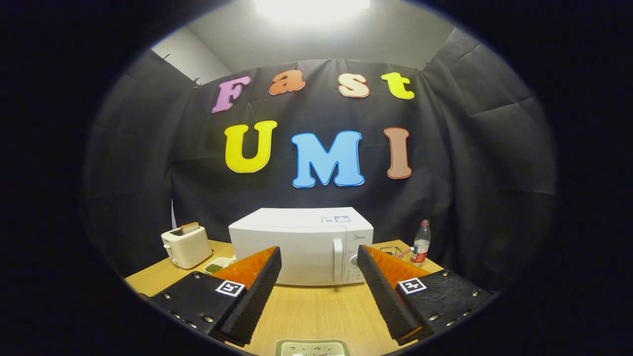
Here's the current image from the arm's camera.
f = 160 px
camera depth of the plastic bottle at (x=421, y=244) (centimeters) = 42
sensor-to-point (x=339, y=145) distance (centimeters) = 74
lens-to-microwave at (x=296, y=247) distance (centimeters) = 38
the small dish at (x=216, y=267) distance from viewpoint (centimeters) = 45
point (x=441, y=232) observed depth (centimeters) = 65
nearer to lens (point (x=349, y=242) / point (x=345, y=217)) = point (x=349, y=242)
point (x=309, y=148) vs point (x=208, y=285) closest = point (x=208, y=285)
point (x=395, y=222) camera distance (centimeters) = 71
